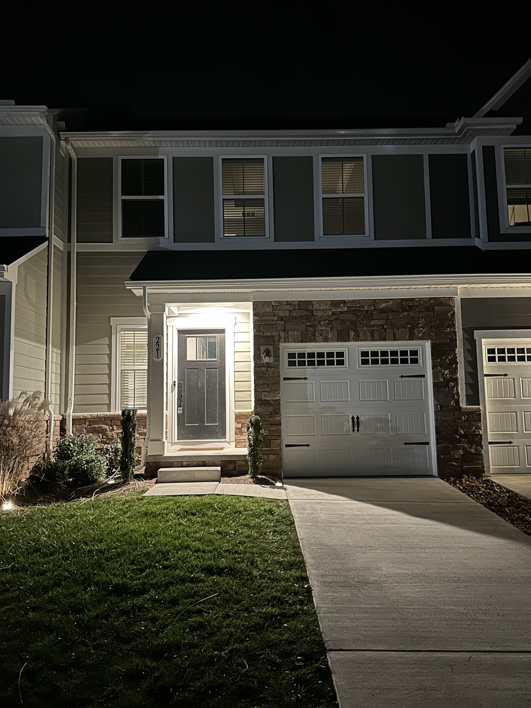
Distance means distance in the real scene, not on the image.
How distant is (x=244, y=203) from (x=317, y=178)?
1.53m

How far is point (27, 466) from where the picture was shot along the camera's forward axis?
26.2 feet

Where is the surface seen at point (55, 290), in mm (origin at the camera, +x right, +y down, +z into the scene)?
(-3931, -1196, 10078)

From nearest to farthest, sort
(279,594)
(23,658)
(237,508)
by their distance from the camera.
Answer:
(23,658) < (279,594) < (237,508)

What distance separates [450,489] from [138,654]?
20.2 ft

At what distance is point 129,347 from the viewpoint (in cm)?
1070

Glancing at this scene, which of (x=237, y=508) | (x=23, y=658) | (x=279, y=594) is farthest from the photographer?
(x=237, y=508)

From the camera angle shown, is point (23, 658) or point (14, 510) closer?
point (23, 658)

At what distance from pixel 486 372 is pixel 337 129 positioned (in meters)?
5.41

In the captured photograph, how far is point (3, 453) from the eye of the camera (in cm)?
740

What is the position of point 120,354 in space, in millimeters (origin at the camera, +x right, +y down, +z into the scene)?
(-2862, 17, 10633)

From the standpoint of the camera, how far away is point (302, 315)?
953 cm

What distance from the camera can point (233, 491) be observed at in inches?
313

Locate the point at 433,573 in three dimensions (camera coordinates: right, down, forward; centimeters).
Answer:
(149, 195, 476)

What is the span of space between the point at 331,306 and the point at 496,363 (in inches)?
125

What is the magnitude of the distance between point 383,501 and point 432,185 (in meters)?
6.50

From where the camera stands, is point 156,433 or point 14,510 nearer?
point 14,510

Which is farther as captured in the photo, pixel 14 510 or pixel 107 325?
pixel 107 325

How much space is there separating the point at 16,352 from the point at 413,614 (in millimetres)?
7133

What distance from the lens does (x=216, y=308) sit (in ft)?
33.8

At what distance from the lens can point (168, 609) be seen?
3988 mm

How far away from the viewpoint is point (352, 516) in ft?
21.9

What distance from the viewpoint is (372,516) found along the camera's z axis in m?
6.64
